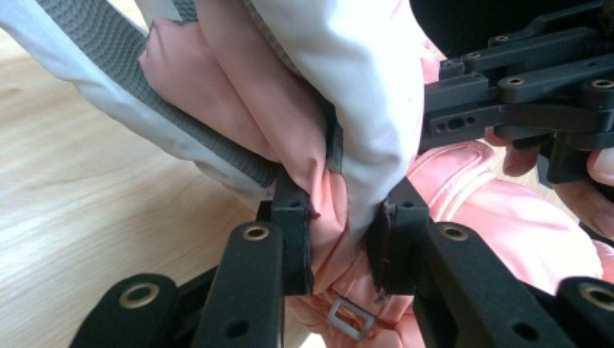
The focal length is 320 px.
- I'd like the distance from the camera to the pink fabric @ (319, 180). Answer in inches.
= 3.4
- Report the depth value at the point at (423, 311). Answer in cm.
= 7.5
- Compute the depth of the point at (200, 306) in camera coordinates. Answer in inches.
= 2.6
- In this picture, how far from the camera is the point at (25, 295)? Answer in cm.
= 14.7
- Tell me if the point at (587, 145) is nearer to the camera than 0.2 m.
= Yep.
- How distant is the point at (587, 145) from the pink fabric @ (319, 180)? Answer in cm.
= 8.7
